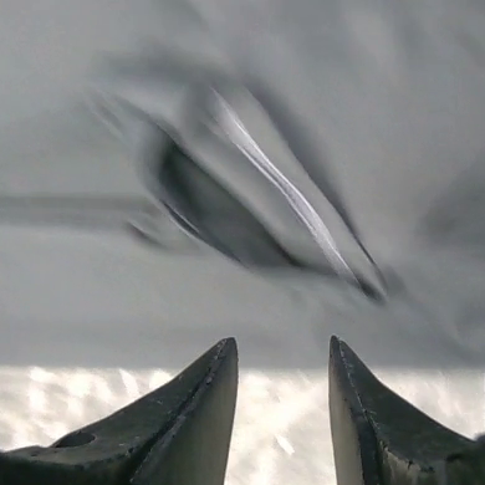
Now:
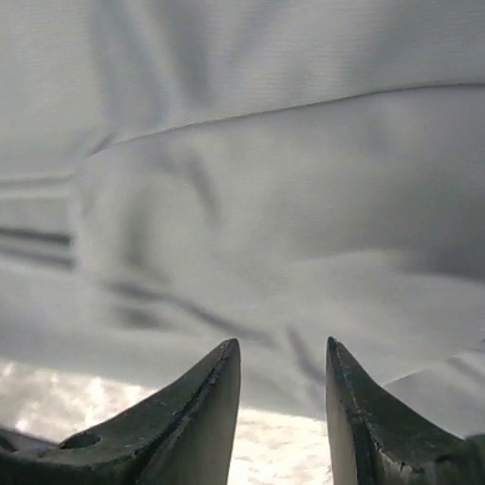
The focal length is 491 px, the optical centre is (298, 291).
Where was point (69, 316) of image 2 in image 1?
[14, 296]
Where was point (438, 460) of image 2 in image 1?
on the gripper
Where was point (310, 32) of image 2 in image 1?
out of view
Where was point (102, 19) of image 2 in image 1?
out of view
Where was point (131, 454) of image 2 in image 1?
on the gripper
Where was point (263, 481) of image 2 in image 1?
out of view
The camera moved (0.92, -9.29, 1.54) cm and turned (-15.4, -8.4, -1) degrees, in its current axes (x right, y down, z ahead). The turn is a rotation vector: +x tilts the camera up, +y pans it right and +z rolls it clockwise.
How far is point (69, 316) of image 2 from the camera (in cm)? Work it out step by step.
Match in image 1: (14, 296)
Lens distortion: small
Without the rotation = (14, 296) rotated by (15.4, 8.4, 1) degrees = (97, 161)
Disparity in y = 161 − 316 = -155 px
Pixels from centre = 161 − 291 = -130 px
Depth = (focal length × move down − pixels from centre × move ahead) / disparity = (491 × (-9.29) − (-130) × 1.54) / (-155) = (-4561.39 − (-200.2)) / (-155) = -4361.19 / (-155) = 28.1 cm
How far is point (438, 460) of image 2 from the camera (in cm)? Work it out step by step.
Match in image 1: it moves with the camera, so can't triangulate
Estimated depth ≈ 4.0 cm
